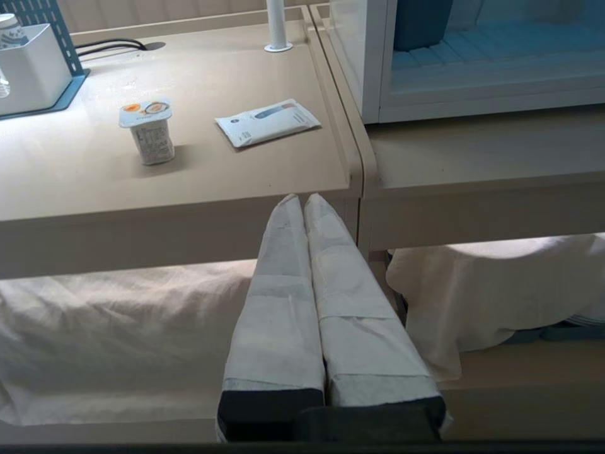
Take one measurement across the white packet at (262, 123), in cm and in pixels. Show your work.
Physical span ~ 12.3 cm
Opposite edges: (225, 133), (309, 111)
Span in pixels = sqrt((309 - 225)**2 + (133 - 111)**2) = 87 px
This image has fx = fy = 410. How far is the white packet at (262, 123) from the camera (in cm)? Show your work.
Depth = focal length * physical span / span in pixels = 410 * 12.3 / 87 = 58.0 cm
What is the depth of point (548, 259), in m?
0.695
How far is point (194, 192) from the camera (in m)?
0.471
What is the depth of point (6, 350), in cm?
82.1
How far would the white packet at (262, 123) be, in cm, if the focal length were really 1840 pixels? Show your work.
Depth = focal length * physical span / span in pixels = 1840 * 12.3 / 87 = 260.1 cm
